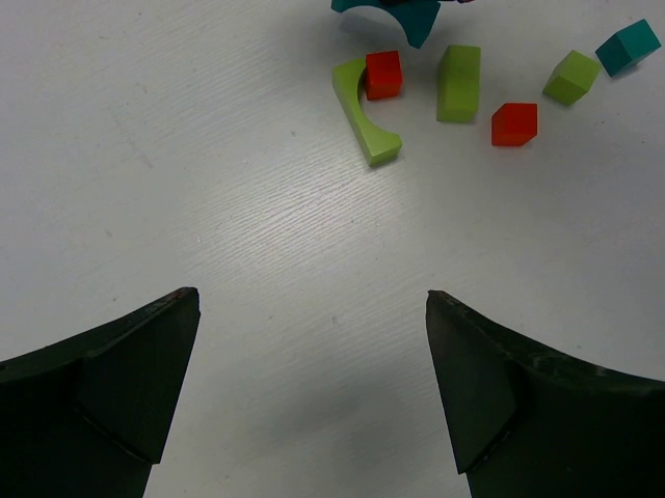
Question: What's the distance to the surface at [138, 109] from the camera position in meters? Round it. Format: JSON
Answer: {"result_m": 0.33}

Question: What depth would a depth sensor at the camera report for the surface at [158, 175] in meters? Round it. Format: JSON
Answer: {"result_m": 0.33}

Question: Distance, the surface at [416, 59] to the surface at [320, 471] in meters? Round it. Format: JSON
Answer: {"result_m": 0.33}

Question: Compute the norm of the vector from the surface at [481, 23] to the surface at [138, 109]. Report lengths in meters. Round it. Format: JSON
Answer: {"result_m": 0.29}

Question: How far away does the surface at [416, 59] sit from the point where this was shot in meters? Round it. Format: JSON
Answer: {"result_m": 0.33}

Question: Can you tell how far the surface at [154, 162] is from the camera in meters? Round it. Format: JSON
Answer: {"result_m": 0.33}

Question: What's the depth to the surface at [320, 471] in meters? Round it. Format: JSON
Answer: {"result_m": 0.31}

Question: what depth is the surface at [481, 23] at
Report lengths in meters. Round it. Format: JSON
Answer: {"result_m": 0.33}

